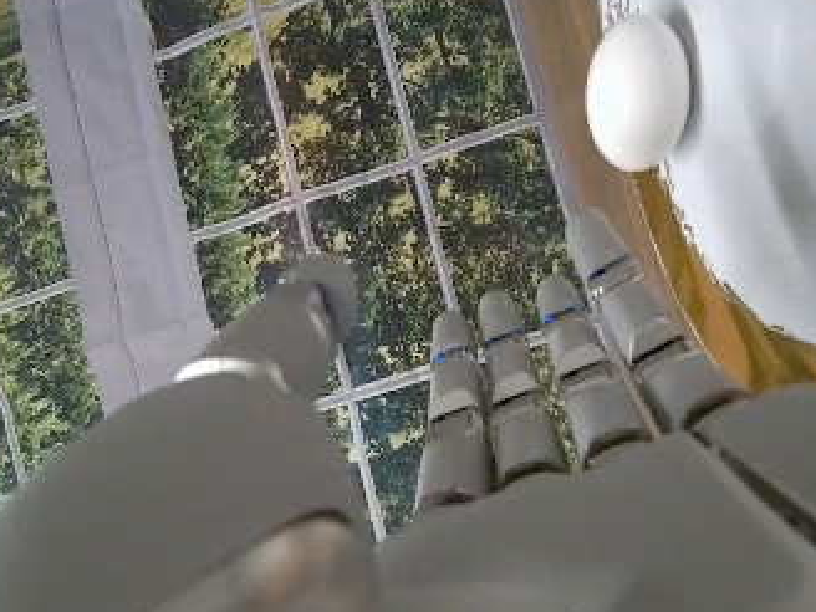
(1) In terms of width, is the egg at [638, 90] larger than 1.8 cm?
Solution: Yes
(2) Toward which side of the image, left or right, must the egg at [638, 90] move to be horizontally centred?
Solution: left
